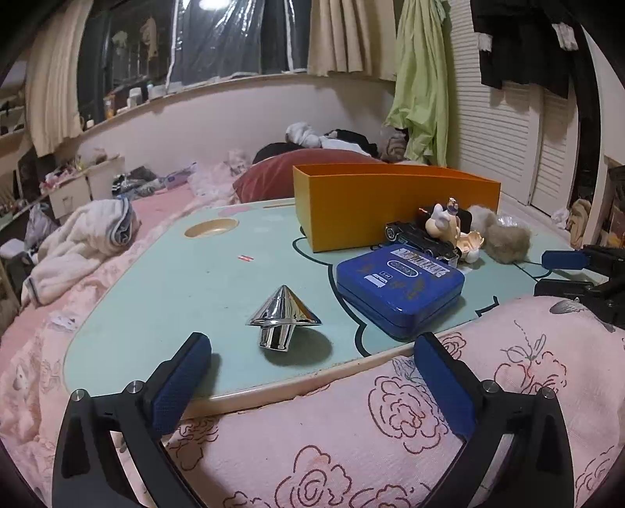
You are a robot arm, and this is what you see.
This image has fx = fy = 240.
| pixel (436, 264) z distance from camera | 5.7 inches. |
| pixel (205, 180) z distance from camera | 41.5 inches. |
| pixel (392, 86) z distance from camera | 46.7 inches. |
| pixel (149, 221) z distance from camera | 31.6 inches. |
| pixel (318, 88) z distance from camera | 45.4 inches. |
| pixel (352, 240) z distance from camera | 8.5 inches. |
